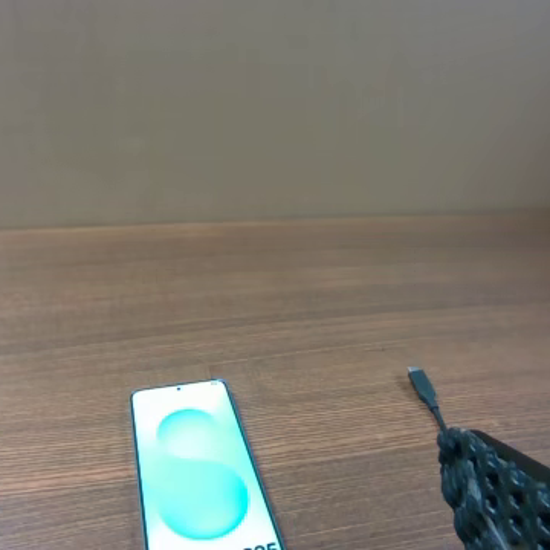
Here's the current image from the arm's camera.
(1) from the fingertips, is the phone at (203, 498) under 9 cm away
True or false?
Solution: false
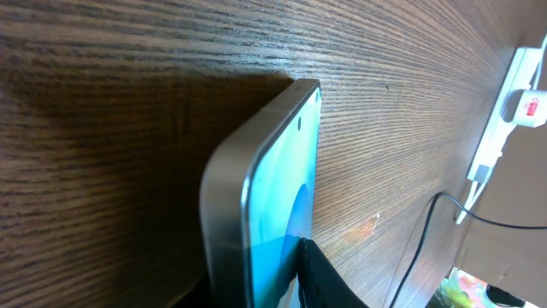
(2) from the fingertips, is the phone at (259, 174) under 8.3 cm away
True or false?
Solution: true
